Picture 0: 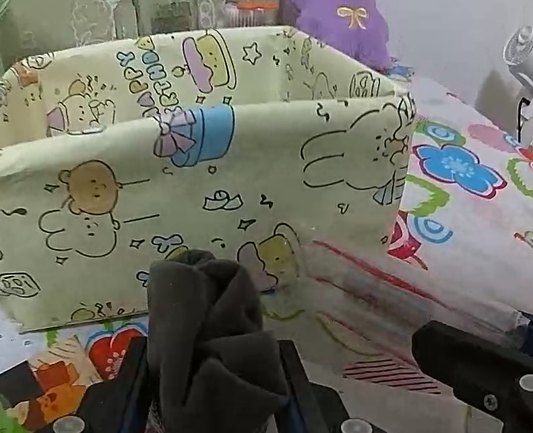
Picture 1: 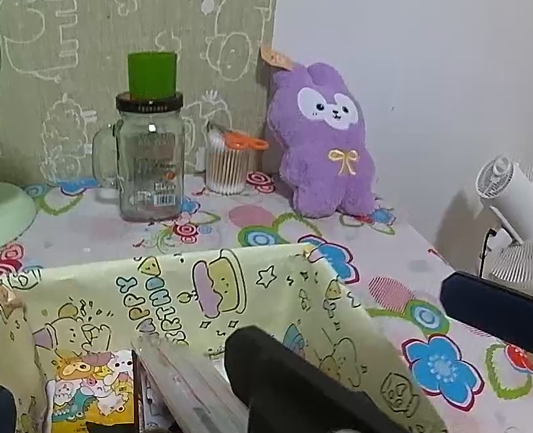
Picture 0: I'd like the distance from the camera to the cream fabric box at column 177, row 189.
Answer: 14.7 centimeters
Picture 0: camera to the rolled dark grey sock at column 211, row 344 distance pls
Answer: 9.2 centimeters
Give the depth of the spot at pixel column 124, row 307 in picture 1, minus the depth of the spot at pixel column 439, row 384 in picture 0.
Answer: 5.1 centimeters
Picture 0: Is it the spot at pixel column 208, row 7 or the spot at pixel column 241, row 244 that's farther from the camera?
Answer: the spot at pixel column 208, row 7
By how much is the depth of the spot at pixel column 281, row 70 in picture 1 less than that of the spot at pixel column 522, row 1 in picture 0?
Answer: 13.1 centimeters
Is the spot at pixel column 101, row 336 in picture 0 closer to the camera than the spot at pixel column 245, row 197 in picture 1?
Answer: yes
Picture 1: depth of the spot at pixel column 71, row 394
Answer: 18.4 centimeters
